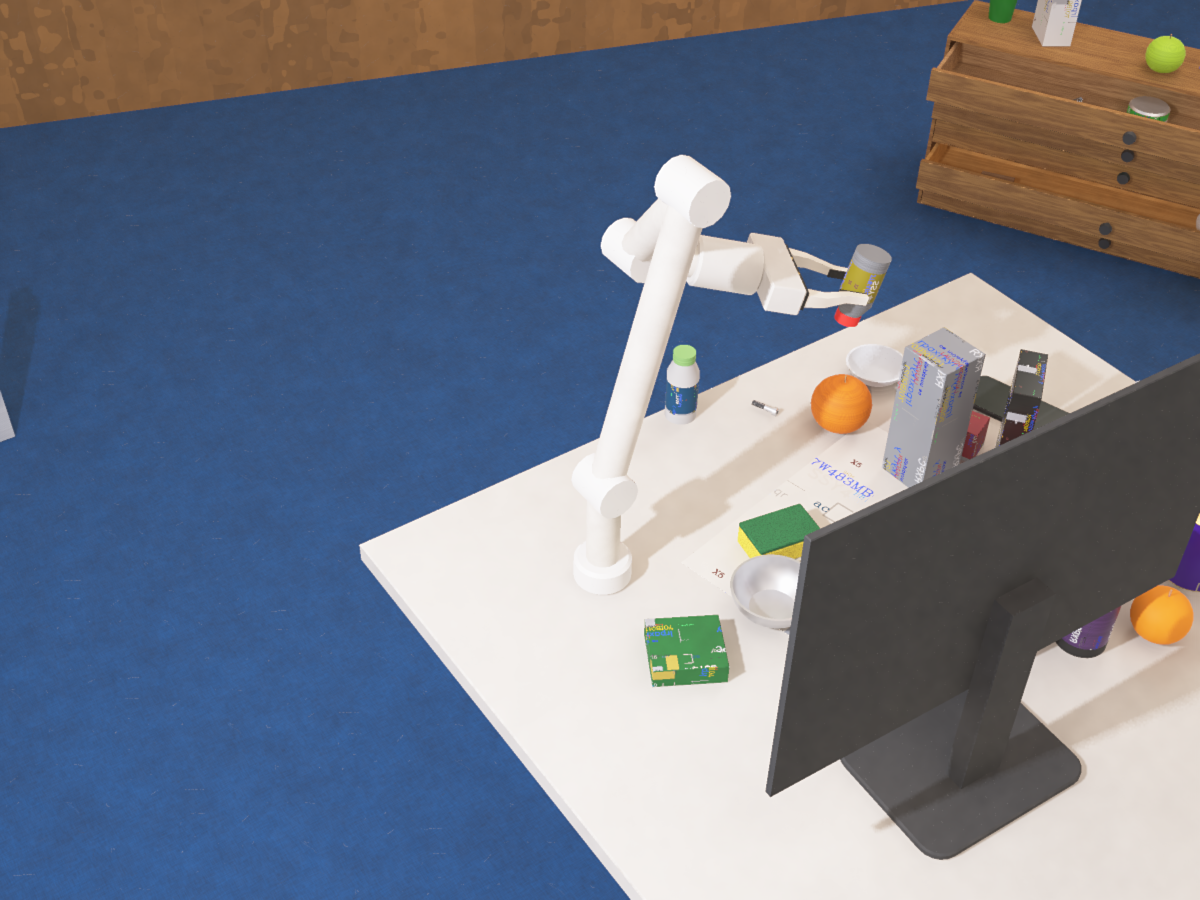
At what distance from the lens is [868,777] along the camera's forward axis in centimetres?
155.9

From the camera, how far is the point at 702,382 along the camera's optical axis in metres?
3.021

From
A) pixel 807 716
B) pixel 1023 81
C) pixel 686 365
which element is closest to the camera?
pixel 807 716

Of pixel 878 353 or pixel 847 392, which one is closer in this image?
pixel 847 392

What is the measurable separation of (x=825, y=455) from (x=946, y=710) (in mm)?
439

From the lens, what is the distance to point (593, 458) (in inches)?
66.19

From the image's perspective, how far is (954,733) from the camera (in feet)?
5.264

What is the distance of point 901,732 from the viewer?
1.604 meters

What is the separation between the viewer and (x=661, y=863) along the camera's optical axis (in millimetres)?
1488

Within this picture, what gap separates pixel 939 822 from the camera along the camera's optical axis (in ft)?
4.983

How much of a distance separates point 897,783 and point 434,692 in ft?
3.395

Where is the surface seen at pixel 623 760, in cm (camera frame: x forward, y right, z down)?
(158.2, 2.5, 33.3)

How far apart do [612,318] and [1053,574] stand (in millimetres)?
1844

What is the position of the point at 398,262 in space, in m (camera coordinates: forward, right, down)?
(3.324, -0.454, -0.422)

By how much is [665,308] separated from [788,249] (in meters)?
0.283

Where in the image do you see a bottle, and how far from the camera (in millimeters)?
(682, 386), 1954 millimeters

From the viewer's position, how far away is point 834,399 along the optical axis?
76.40 inches

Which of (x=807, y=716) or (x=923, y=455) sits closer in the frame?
(x=807, y=716)
